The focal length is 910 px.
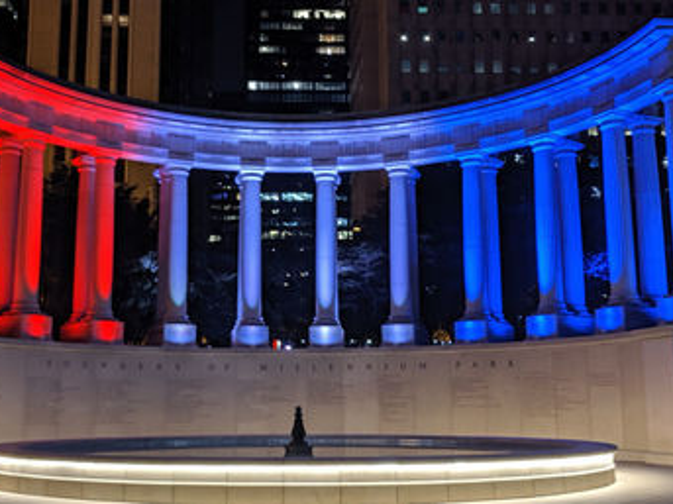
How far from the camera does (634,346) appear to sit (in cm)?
4421

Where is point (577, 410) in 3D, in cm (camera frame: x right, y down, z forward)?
(1248, 824, 4794)

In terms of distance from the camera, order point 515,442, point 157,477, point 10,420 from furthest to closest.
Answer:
point 10,420 → point 515,442 → point 157,477

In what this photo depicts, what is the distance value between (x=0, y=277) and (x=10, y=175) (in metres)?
6.05

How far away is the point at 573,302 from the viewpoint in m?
53.9

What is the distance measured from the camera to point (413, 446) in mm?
41215

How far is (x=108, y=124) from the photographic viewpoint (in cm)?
5653

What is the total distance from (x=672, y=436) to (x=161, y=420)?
91.3 ft

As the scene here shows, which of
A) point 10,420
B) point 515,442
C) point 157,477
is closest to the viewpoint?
point 157,477

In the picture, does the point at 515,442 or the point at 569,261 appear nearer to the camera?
the point at 515,442

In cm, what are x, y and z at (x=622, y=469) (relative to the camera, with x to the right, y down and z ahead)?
(1206, 919, 3913)

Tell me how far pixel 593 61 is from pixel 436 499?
31.0m

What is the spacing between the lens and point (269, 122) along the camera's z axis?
202 ft

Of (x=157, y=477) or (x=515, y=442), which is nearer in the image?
(x=157, y=477)

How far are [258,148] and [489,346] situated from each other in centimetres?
2116

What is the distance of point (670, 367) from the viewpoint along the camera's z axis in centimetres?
4117

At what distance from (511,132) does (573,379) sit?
53.0ft

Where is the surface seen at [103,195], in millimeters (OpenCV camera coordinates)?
(-14498, -3533, 56018)

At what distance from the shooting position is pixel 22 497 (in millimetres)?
28580

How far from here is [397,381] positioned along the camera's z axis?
54.9 metres

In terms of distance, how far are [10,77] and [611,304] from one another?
34579 millimetres

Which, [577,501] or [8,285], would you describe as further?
[8,285]

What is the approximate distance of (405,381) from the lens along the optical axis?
180 feet
